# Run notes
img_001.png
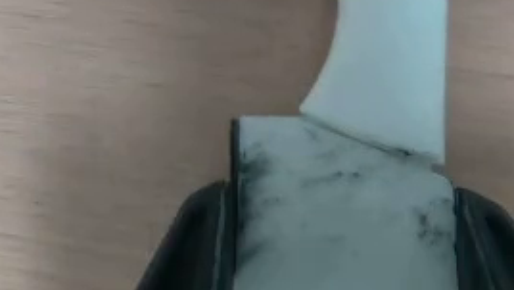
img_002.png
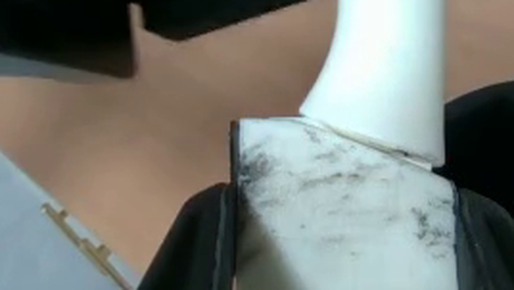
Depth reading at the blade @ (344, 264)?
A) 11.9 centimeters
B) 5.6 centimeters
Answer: A)
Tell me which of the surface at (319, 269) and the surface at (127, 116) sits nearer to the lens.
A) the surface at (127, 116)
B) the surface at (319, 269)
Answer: B)
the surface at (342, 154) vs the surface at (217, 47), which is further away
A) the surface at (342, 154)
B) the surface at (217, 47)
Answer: B)
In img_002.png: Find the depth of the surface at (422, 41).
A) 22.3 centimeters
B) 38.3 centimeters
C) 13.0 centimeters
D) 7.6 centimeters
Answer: C)
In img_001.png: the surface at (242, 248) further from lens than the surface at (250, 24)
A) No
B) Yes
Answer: A)
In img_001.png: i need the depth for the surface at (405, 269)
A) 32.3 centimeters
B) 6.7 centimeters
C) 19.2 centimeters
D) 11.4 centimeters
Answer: D)
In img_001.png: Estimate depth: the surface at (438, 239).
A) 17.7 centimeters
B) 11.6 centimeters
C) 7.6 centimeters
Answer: B)
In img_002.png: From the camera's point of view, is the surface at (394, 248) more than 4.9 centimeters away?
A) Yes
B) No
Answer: A)
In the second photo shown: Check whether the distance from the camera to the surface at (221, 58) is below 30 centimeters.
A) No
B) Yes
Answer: A)
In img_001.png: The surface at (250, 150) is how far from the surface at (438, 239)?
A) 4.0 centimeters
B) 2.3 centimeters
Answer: A)
